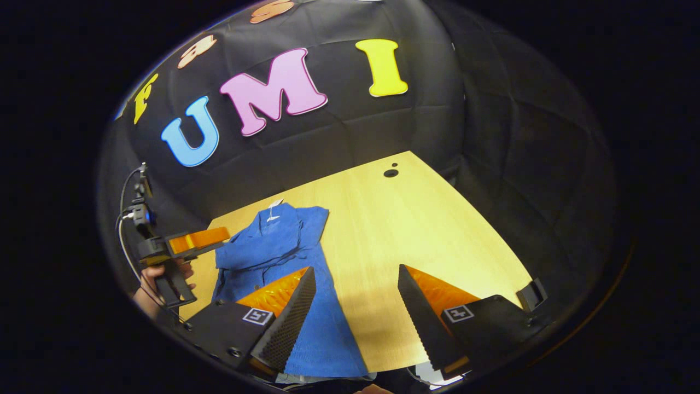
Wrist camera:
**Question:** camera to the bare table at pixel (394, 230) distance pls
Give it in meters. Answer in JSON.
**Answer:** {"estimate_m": 0.404}

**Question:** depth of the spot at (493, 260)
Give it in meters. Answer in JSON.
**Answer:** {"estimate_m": 0.239}

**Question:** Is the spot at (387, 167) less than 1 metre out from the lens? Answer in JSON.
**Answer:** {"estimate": true}

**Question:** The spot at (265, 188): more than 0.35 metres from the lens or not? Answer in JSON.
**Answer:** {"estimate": true}

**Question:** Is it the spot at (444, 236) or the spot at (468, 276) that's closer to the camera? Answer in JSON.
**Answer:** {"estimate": "spot at (468, 276)"}

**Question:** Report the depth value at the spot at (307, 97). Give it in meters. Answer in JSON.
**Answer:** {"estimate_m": 0.491}

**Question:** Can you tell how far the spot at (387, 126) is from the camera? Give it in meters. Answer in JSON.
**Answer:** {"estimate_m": 0.620}

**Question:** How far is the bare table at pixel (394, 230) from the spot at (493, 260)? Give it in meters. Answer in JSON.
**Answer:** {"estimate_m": 0.246}

